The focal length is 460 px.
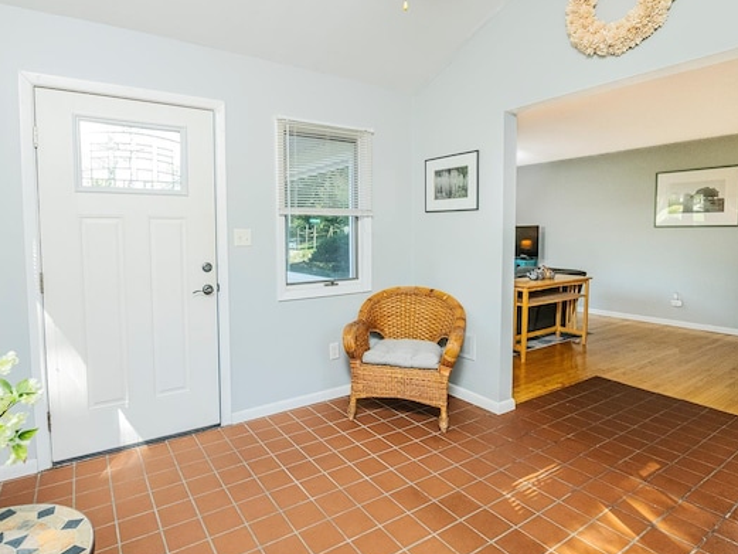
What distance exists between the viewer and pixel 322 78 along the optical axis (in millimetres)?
3228

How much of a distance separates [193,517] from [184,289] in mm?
1287

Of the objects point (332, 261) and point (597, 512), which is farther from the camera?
point (332, 261)

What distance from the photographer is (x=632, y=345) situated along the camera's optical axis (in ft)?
17.7

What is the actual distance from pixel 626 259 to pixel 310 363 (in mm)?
5478

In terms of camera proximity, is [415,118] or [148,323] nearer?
[148,323]

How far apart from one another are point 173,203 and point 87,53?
34.0 inches

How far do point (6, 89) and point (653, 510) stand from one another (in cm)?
360

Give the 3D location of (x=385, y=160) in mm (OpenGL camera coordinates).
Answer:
(124, 896, -3622)

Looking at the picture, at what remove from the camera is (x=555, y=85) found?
9.25ft

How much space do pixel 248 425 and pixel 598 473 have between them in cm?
202

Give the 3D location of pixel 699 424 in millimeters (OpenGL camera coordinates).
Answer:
(2126, -956, -3142)

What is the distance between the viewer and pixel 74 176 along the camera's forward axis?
237 cm

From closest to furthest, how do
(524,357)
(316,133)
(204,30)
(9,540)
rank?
(9,540), (204,30), (316,133), (524,357)

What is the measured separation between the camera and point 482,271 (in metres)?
3.30

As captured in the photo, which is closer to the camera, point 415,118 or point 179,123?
point 179,123

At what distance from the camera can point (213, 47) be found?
8.99ft

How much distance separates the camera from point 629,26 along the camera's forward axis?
2432 mm

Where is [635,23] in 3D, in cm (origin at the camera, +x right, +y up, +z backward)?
(131, 125, -241)

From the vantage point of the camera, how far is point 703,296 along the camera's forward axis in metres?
6.17

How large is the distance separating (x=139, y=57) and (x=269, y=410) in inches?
90.1

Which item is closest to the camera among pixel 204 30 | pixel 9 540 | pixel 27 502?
pixel 9 540

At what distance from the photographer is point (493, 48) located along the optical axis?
3.14 m
